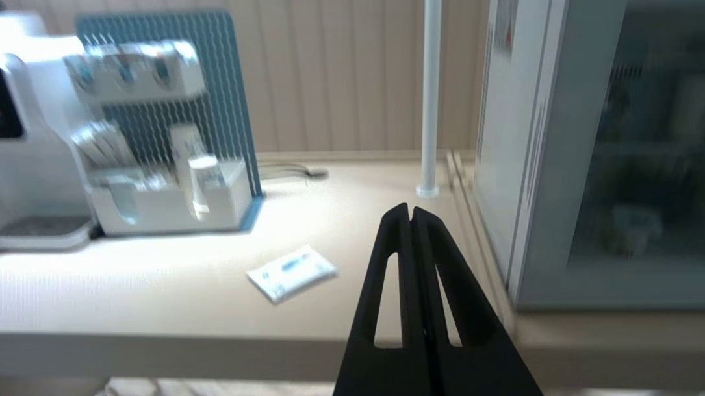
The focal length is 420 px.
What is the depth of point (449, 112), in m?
1.119
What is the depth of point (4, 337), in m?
0.632
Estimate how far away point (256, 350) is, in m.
0.605
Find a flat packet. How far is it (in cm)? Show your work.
Location: (292, 272)
Endpoints: (259, 289), (325, 258)
Apparent size = sqrt((325 - 259)^2 + (289 - 258)^2) = 73 px
Real size: about 12.6 cm
Distance from the camera = focal length * real size / apparent size = 420 * 12.6 / 73 = 72.5 cm
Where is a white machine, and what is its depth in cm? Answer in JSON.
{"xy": [17, 129], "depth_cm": 73.7}
